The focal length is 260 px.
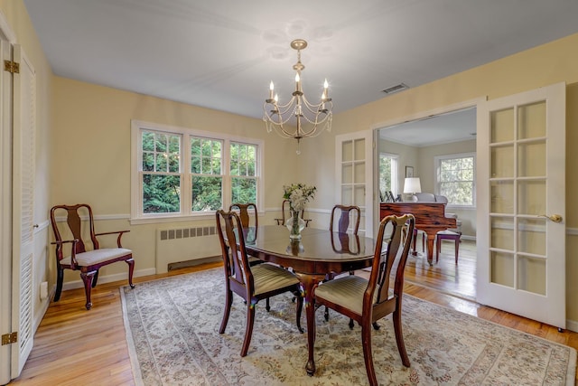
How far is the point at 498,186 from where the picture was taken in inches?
102

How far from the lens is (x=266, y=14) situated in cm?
191

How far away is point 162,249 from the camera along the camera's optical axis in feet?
11.9

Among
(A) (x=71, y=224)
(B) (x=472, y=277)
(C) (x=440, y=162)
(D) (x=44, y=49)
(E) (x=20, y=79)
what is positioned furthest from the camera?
(C) (x=440, y=162)

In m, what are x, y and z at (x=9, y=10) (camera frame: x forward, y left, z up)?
(1.59, 1.73, 1.13)

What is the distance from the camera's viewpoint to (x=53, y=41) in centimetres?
230

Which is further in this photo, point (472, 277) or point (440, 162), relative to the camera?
point (440, 162)

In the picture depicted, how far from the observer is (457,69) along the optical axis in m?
2.76

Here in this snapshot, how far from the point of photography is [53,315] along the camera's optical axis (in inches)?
94.0

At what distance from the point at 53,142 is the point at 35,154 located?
1.03 meters

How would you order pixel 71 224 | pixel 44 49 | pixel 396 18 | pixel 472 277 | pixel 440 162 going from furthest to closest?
1. pixel 440 162
2. pixel 472 277
3. pixel 71 224
4. pixel 44 49
5. pixel 396 18

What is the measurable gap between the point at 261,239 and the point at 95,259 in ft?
5.76

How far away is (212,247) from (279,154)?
209 centimetres

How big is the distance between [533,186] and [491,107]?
2.80 ft

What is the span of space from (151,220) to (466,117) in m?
5.43

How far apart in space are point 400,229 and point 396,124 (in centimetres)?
243

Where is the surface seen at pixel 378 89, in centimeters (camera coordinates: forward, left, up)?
(334, -117, 134)

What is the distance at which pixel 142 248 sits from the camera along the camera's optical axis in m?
3.53

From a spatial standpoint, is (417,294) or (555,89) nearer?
(555,89)

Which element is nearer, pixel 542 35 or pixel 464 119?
pixel 542 35

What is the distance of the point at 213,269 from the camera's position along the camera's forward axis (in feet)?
12.3

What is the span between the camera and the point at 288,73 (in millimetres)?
2844

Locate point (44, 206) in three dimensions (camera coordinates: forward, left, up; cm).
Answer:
(259, 247, -14)
